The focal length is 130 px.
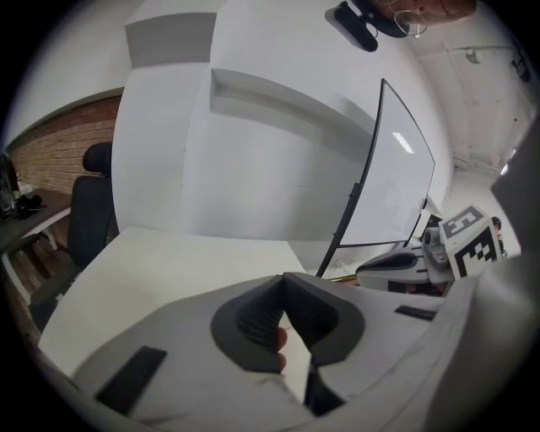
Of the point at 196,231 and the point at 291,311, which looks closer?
the point at 291,311

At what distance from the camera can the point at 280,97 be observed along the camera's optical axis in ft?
1.605

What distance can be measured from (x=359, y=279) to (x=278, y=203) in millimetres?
619

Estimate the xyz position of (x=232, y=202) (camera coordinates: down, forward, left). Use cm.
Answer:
(-6.8, 67.1, 22.5)

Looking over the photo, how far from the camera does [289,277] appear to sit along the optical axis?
0.095m

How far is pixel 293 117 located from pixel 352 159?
0.489m

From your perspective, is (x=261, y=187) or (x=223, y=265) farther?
(x=261, y=187)

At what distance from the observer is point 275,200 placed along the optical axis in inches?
28.90

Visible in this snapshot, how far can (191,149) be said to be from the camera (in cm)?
43.1

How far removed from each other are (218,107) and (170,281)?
726mm

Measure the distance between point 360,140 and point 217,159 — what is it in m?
0.917

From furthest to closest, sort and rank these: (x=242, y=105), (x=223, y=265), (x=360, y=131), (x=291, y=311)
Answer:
(x=360, y=131), (x=242, y=105), (x=223, y=265), (x=291, y=311)

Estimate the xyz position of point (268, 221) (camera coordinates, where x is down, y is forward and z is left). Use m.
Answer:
(0.042, 0.774, 0.031)

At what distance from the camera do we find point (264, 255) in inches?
19.73

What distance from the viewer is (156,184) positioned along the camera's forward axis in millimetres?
389

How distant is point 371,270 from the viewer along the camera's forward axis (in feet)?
0.475

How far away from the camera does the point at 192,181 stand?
1.838ft

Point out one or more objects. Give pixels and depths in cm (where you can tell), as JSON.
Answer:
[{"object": "black curved stand", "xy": [347, 213], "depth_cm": 51.4}, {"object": "dark chair", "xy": [91, 211]}]
